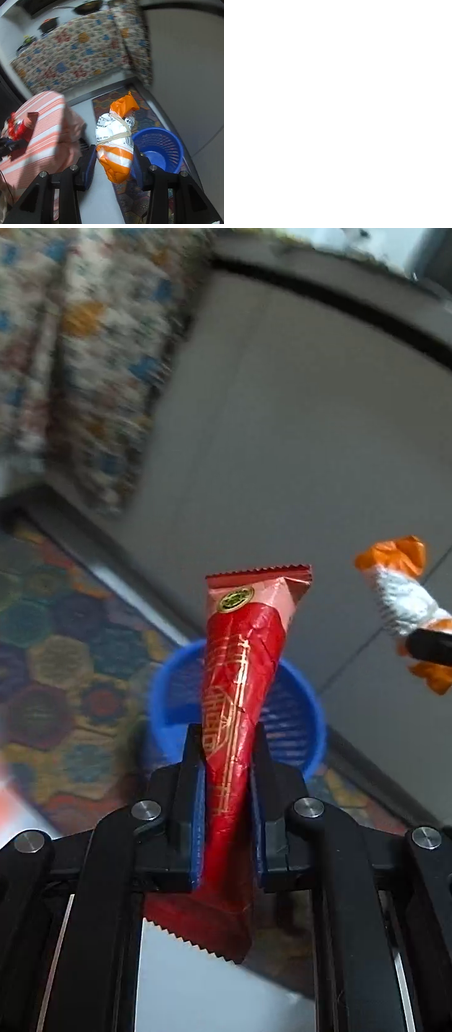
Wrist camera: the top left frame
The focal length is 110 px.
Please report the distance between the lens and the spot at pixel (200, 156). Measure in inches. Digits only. 13.0
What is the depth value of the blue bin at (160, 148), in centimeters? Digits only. 49.1
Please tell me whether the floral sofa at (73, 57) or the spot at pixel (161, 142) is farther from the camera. floral sofa at (73, 57)
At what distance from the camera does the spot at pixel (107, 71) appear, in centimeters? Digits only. 89.5
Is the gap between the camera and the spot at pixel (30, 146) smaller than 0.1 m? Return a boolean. false
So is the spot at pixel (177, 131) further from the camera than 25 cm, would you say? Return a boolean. true
